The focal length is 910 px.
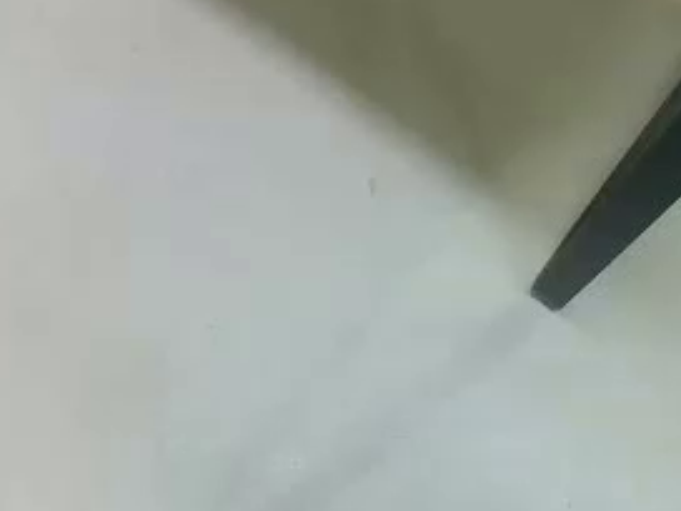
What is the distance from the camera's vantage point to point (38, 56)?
288mm

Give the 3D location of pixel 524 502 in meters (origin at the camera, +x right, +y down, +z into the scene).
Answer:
(0.053, 0.071, 0.248)

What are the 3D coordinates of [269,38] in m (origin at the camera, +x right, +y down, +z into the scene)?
(-0.024, -0.071, 0.290)

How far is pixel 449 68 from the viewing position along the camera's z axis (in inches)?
11.30

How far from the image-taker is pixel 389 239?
270 mm

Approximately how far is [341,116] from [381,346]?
7.4 centimetres

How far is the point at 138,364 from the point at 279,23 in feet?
0.388

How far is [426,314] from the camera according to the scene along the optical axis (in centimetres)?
26.4

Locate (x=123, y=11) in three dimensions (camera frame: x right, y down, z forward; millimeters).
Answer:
(-74, -83, 293)

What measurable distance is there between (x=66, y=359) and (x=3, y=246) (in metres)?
0.042

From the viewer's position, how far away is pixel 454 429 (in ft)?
0.834

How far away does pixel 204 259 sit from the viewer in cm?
26.8

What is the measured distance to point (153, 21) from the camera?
0.957 feet

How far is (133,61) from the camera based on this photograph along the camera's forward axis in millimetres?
287

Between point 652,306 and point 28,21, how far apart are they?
0.226 metres

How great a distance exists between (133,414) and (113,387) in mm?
10

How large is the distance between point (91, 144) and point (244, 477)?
115 mm

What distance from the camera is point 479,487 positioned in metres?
0.250
